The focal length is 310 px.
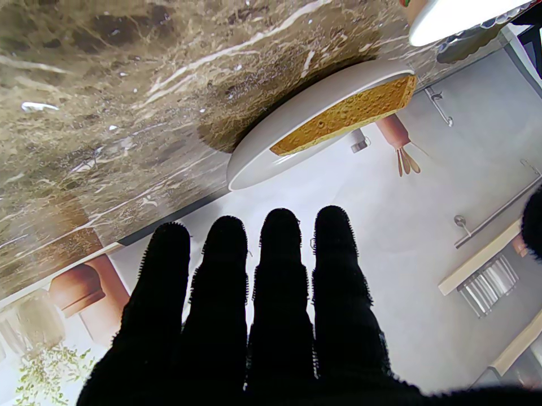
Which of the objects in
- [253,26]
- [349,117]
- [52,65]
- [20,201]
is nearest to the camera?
[52,65]

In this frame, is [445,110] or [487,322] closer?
[487,322]

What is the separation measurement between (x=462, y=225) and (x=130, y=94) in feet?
2.54

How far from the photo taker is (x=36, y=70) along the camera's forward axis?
123 mm

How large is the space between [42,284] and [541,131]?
3.901 feet

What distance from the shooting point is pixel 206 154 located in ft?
1.10

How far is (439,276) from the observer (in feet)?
2.25

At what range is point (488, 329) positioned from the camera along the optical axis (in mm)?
658

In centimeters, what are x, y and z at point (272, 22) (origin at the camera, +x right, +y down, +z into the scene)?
(0.1, -10.1, 17.1)

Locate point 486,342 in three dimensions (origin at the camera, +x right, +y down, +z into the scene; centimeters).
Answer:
(47.0, 30.4, 65.0)

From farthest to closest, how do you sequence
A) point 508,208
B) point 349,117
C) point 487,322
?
1. point 508,208
2. point 487,322
3. point 349,117

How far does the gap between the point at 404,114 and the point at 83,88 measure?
795 millimetres

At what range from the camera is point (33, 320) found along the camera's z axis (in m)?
0.52

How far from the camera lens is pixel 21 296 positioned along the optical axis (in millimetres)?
514

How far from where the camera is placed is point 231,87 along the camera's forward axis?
0.724 ft

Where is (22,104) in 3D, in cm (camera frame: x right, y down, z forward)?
(-10.8, -4.3, 13.6)

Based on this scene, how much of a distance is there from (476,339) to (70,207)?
2.575 ft

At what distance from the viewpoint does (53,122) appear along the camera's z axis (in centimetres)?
15.8

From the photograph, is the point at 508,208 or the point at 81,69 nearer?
the point at 81,69

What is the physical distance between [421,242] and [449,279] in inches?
3.97

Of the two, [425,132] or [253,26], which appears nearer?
[253,26]

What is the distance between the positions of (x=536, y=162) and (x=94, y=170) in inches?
38.84

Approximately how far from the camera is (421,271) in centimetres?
69.0
